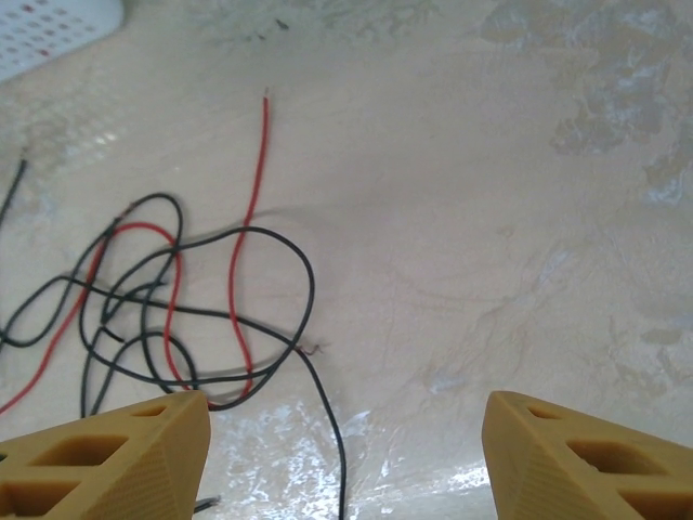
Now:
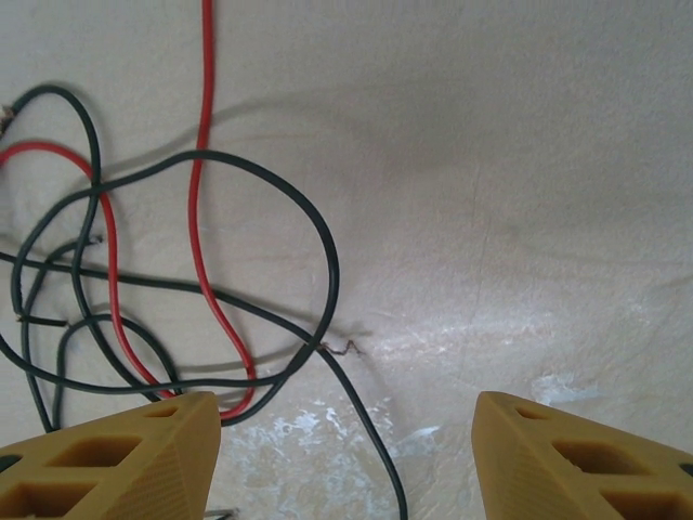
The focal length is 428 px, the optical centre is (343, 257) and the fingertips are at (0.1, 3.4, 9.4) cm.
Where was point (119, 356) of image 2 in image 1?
[155, 364]
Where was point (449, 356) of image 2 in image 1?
[376, 359]
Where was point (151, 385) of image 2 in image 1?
[177, 381]
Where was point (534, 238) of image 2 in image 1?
[421, 286]
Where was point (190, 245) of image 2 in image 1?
[225, 286]
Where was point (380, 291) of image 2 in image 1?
[337, 317]
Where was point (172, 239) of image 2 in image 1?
[214, 284]
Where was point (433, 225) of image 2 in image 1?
[368, 278]
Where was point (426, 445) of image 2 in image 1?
[361, 426]
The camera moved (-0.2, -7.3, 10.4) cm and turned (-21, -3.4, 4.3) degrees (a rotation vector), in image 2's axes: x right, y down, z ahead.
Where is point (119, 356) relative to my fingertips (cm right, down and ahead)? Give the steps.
Match in image 1: (155, 364)
Lens distortion: small
With the camera's turn undone = (155, 364) rotated by (21, 3.4, -4.3) degrees = (192, 216)
Shift in y = 216 − 356 = -140 px
Pixels from centre = 216 − 257 = -41 px
Depth = (focal length × move down − pixels from centre × move ahead) ÷ shift = (428 × (-7.3) − (-41) × 10.4) ÷ (-140) = (-3124.4 − (-426.4)) ÷ (-140) = -2698 ÷ (-140) = 19.3 cm
Right of the camera ≈ -10.3 cm
Down from the camera ≈ 4.5 cm
From the fingertips = (right, down, depth) − fingertips = (-10.3, 4.5, 19.3) − (0.1, 3.4, 9.4) = (-10.4, 1.1, 9.9) cm
Between the fingers? no
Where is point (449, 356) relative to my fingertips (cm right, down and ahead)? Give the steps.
Match in image 1: (376, 359)
Lens distortion: small
With the camera's turn undone = (376, 359) rotated by (21, 3.4, -4.3) degrees = (403, 196)
Shift in y = 196 − 356 = -160 px
Pixels from centre = 196 − 257 = -61 px
Depth = (focal length × move down − pixels from centre × move ahead) ÷ shift = (428 × (-7.3) − (-61) × 10.4) ÷ (-160) = (-3124.4 − (-634.4)) ÷ (-160) = -2490 ÷ (-160) = 15.6 cm
Right of the camera = (x − centre x) × depth ÷ focal length = (449 − 343) × 15.6 ÷ 428 = 3.9 cm
Down from the camera = (y − centre y) × depth ÷ focal length = (356 − 257) × 15.6 ÷ 428 = 3.6 cm
From the fingertips = (right, down, depth) − fingertips = (3.9, 3.6, 15.6) − (0.1, 3.4, 9.4) = (3.8, 0.2, 6.2) cm
Between the fingers? no
